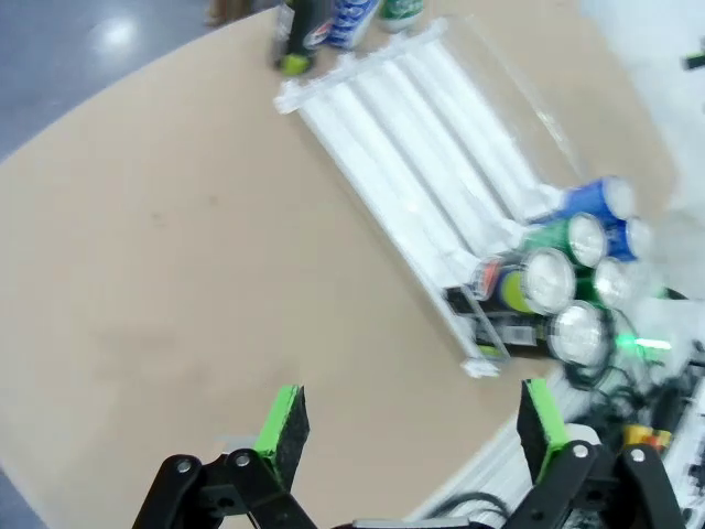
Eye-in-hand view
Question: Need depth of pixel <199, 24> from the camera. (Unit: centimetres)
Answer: 127.6 cm

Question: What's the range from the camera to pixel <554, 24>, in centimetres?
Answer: 55.9 cm

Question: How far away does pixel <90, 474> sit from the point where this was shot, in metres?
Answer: 0.303 m

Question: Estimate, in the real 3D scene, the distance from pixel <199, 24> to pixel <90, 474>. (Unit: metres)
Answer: 1.550 m

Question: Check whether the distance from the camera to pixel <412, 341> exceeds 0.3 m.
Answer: yes

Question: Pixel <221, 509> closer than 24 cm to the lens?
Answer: yes

